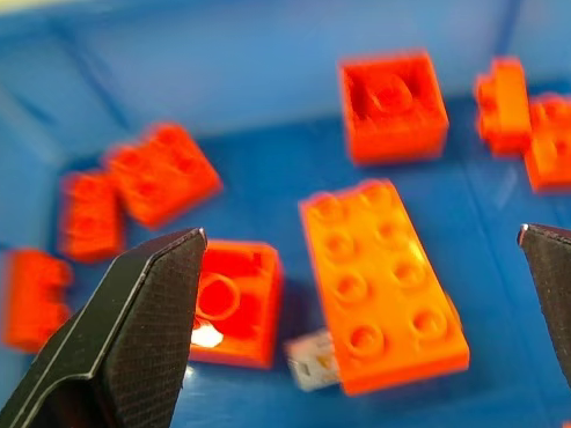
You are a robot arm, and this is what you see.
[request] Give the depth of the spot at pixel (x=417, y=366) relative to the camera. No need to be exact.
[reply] The spot at pixel (x=417, y=366) lies at roughly 5in from the camera.
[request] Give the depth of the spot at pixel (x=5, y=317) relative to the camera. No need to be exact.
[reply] The spot at pixel (x=5, y=317) lies at roughly 6in from the camera.
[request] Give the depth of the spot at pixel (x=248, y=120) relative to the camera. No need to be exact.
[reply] The spot at pixel (x=248, y=120) lies at roughly 7in from the camera.
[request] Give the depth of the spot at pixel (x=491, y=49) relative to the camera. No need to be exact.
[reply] The spot at pixel (x=491, y=49) lies at roughly 7in from the camera.
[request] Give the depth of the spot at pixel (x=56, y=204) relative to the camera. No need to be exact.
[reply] The spot at pixel (x=56, y=204) lies at roughly 7in from the camera.
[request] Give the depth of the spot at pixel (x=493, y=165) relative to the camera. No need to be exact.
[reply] The spot at pixel (x=493, y=165) lies at roughly 6in from the camera.
